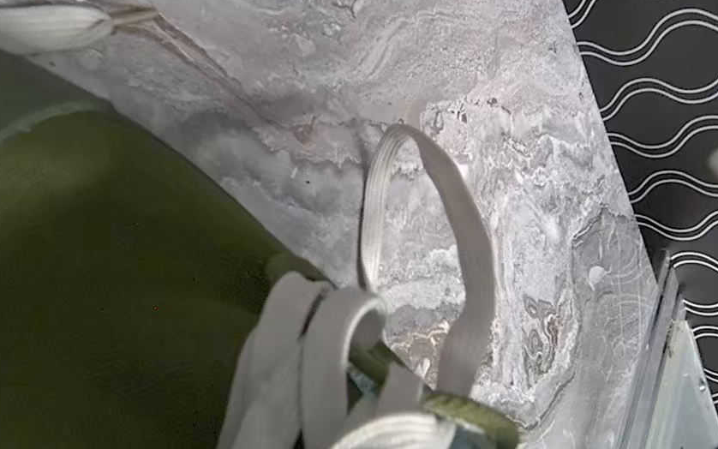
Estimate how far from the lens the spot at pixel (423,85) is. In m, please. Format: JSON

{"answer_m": 0.283}

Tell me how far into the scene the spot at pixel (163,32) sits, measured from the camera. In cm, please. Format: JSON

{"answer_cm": 18.2}

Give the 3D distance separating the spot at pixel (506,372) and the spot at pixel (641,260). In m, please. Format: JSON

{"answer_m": 0.228}

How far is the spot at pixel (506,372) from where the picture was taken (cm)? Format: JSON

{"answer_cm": 31.0}

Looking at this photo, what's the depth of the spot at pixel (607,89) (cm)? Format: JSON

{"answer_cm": 48.8}

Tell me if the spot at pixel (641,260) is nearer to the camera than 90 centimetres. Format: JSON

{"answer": true}

